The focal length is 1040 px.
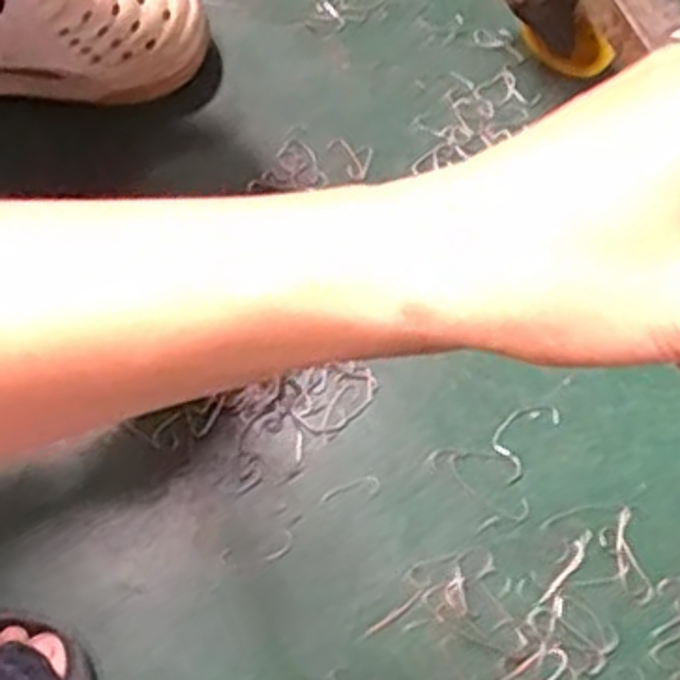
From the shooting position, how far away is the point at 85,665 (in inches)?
22.42

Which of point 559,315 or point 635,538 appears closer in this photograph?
point 559,315

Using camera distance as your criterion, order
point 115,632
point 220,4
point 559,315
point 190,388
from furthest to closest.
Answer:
point 220,4 → point 115,632 → point 190,388 → point 559,315

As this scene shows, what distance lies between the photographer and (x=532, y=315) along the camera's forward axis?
205 mm

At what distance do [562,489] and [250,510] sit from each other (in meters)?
0.182

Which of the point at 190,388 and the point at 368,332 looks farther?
the point at 190,388

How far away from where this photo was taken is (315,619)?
1.937 ft

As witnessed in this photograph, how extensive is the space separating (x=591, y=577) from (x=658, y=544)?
0.045 m

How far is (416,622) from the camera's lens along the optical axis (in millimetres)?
590

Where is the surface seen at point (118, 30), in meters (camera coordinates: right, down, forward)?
(-0.147, -0.205, 0.674)

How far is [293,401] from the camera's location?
635 millimetres

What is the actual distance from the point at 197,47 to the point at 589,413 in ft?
1.146

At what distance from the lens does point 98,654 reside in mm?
579

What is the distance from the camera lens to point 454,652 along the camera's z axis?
584 mm

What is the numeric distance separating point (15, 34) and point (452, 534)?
410 millimetres

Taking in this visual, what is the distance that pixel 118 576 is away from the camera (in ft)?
1.954

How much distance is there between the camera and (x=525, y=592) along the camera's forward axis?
0.594 metres

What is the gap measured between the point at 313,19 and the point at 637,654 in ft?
1.545

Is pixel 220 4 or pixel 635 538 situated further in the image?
pixel 220 4

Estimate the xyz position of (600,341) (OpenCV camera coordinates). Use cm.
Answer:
(5.1, 0.0, 20.7)

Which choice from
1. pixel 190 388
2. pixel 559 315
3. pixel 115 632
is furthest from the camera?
pixel 115 632

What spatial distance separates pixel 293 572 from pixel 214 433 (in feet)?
0.307

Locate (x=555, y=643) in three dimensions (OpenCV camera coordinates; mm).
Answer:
(117, 164, 585)
